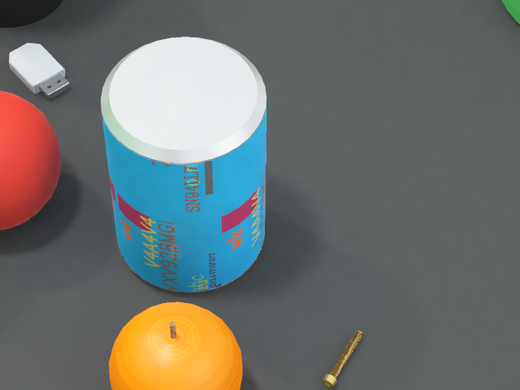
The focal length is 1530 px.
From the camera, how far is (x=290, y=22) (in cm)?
85.7

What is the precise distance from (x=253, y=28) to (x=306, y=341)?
0.206m

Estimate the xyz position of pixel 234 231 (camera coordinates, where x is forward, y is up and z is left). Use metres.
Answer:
(0.716, -0.017, 0.012)

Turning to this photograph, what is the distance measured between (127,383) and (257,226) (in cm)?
10.9

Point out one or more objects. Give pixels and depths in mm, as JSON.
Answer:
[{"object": "bolt", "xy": [342, 360], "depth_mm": 720}, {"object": "can", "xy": [187, 162], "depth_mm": 662}]

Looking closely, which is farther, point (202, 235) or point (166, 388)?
point (202, 235)

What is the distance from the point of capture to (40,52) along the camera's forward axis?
832 millimetres

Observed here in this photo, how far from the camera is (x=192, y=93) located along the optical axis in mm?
681

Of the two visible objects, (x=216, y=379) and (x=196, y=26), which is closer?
(x=216, y=379)

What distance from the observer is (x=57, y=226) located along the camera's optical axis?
0.772 meters

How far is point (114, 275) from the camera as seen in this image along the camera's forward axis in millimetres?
754

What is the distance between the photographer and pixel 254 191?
0.708m

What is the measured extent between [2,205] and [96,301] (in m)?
0.065

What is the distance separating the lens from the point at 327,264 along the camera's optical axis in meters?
0.759

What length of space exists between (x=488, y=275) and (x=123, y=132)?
205 mm

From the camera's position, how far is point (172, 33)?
851 millimetres

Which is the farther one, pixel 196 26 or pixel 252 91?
pixel 196 26

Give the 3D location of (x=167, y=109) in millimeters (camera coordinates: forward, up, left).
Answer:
(675, 38, 41)
